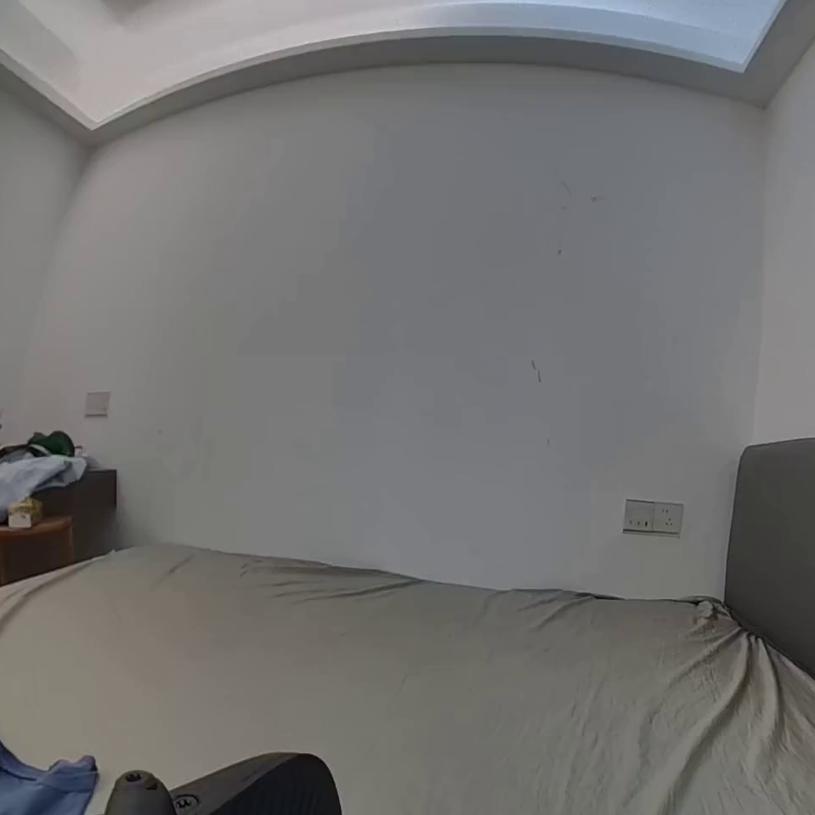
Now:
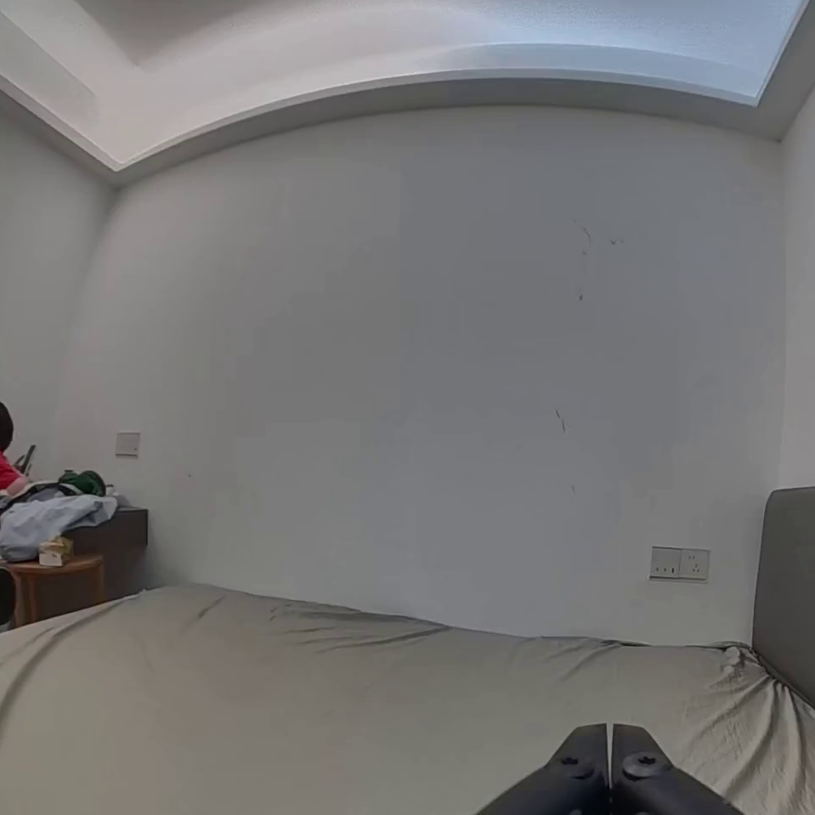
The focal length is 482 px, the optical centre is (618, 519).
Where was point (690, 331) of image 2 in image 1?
[667, 288]
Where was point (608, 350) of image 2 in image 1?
[585, 304]
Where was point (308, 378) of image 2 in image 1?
[281, 330]
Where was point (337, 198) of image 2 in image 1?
[316, 151]
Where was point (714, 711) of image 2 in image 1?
[690, 658]
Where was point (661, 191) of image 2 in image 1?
[643, 151]
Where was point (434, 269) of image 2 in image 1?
[412, 221]
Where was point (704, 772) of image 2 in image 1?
[685, 713]
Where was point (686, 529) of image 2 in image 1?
[659, 482]
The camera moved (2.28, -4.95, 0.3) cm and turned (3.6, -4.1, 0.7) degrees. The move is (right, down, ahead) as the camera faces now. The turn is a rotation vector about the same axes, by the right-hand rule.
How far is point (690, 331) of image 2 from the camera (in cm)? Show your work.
Match in image 1: (667, 288)
Lens distortion: too large to triangulate
Depth: about 142.8 cm
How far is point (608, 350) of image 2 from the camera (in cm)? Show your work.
Match in image 1: (585, 304)
Lens distortion: too large to triangulate
Depth: about 141.0 cm
